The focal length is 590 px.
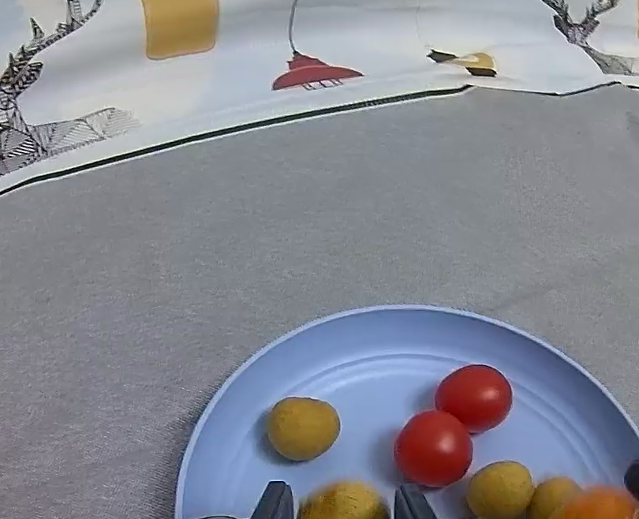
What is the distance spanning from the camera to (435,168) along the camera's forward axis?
1.309ft

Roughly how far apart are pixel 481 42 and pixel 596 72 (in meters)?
0.141

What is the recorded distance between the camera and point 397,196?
0.372 meters

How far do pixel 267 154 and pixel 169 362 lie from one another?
177 millimetres

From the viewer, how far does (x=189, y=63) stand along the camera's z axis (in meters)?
0.469

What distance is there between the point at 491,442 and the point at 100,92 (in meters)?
0.387

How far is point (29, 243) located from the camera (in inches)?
12.61

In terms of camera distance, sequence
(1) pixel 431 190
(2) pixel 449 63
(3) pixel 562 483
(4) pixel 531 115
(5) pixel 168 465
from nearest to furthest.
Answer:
1. (3) pixel 562 483
2. (5) pixel 168 465
3. (1) pixel 431 190
4. (4) pixel 531 115
5. (2) pixel 449 63

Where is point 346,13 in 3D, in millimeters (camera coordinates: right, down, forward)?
(23, -230, 513)

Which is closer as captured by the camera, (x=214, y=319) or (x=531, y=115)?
(x=214, y=319)

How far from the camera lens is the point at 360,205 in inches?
14.30

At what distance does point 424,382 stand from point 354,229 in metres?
0.114

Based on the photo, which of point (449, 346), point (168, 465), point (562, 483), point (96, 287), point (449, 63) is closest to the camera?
point (562, 483)

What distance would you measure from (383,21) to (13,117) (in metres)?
0.340

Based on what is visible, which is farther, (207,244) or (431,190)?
(431,190)

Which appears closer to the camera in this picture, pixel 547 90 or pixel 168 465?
pixel 168 465

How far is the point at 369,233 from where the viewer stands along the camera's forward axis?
345 mm

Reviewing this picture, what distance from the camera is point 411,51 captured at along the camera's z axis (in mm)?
539

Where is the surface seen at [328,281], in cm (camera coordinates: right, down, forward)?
(0.5, 1.2, 31.5)

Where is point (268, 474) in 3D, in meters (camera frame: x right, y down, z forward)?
(-0.021, 0.087, 0.227)

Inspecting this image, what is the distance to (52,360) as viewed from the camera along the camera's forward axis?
0.866 ft

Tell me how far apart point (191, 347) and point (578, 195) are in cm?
29.0

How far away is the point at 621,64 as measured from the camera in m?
0.625
